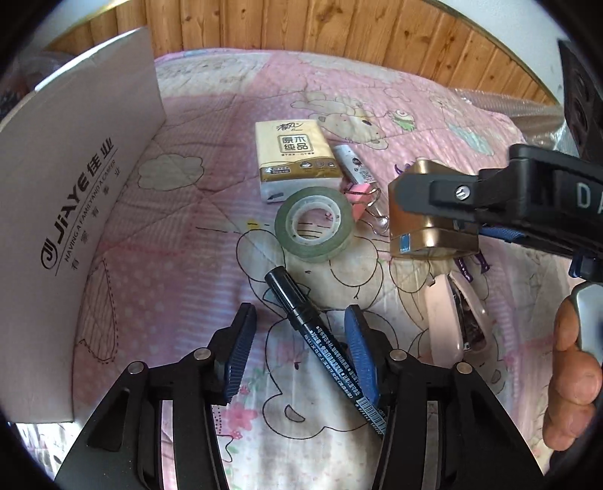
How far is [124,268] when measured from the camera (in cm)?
12.4

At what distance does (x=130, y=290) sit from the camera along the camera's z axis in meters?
0.118

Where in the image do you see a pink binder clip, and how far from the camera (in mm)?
[360, 198], 152 mm

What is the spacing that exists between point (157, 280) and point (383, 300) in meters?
0.139

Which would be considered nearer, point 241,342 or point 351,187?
point 241,342

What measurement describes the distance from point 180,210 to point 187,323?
8.0 centimetres

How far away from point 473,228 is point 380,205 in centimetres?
7.4

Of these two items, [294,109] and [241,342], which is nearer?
[241,342]

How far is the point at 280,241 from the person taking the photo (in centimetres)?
13.9

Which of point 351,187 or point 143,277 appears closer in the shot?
point 143,277

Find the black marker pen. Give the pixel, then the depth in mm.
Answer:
(320,339), 110 mm

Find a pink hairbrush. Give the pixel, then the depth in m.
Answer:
(452, 309), 0.109 m

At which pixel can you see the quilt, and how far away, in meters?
(181, 264), 0.131 meters

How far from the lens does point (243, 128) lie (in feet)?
0.652

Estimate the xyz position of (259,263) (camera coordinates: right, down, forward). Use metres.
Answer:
(-0.023, 0.008, 0.136)

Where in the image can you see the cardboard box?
[75, 211]

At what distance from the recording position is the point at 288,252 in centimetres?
14.2

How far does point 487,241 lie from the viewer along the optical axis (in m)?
0.167

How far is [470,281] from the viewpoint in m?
0.143

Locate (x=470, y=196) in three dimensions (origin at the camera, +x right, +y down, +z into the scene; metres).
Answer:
(0.067, -0.021, 0.071)

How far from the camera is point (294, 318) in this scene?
0.116m

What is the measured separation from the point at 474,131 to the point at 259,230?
42.8cm

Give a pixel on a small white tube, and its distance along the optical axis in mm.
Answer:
(352, 162), 175 mm
